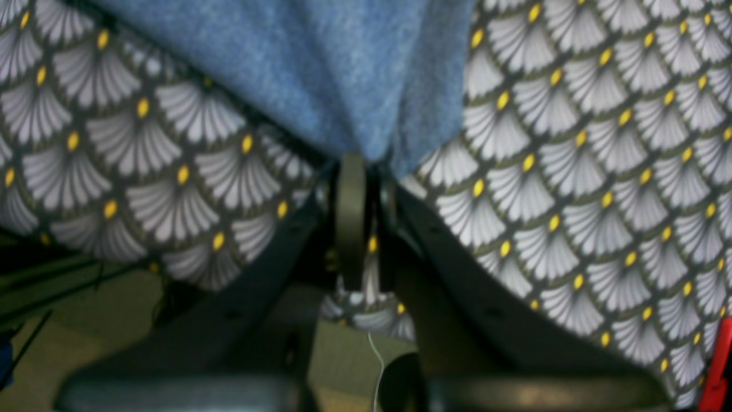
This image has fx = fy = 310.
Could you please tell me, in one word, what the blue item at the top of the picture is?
Cloth
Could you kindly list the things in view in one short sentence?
I can see a blue cloth, a patterned tablecloth, a dark gripper, a thin white cable and part of a red object at the right edge.
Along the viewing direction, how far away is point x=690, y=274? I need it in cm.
15.1cm.
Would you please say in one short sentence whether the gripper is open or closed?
The gripper appears to be closed.
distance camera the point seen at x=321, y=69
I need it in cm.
Its depth is about 10.4cm.
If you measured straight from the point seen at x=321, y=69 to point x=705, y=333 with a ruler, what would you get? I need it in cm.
Approximately 22.0cm.
